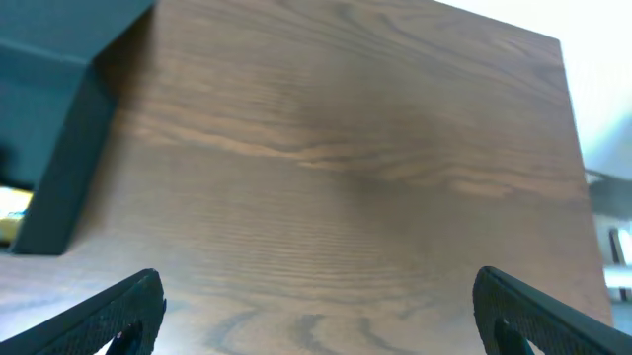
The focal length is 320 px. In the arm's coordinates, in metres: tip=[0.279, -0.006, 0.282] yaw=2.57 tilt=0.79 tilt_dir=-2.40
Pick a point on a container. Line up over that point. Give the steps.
Container: pixel (49, 59)
Where the gripper would land: (250, 286)
Error right in the image: about -0.210 m
Error up in the image: about 0.205 m
Image right, in the arm's axes = (cos(yaw), sin(yaw)) = (cos(2.57), sin(2.57)) = (-0.841, 0.541)
Image up, in the arm's axes = (-sin(yaw), cos(yaw)) = (-0.541, -0.841)
Move = error right * image right + error up * image up = -0.210 * (-0.841, 0.541) + 0.205 * (-0.541, -0.841) = (0.066, -0.286) m
New position = tip + move = (0.279, -0.006) + (0.066, -0.286) = (0.345, -0.292) m
Length of the move = sqrt(0.066^2 + (-0.286)^2) = 0.294 m
Lined up already (within 0.02 m)? 0.294 >= 0.02, so no
